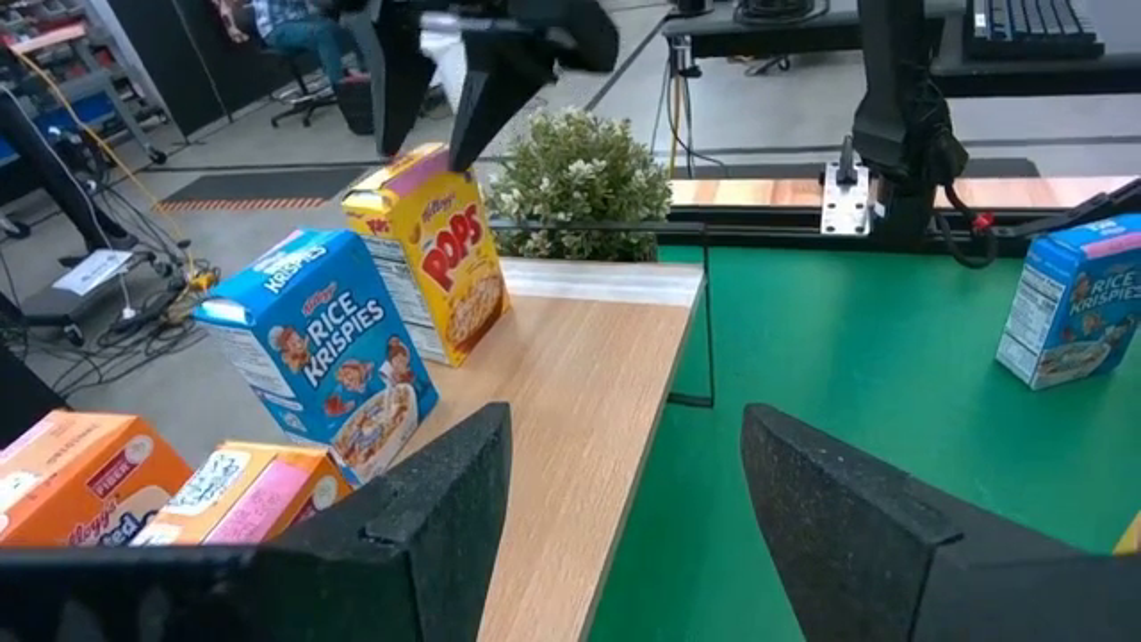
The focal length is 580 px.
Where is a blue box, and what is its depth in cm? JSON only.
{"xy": [1075, 311], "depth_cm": 40.9}
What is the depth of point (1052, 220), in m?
0.571
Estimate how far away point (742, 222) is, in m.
0.718
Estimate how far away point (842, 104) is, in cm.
299.6
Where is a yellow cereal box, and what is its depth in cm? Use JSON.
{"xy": [414, 205], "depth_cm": 32.5}
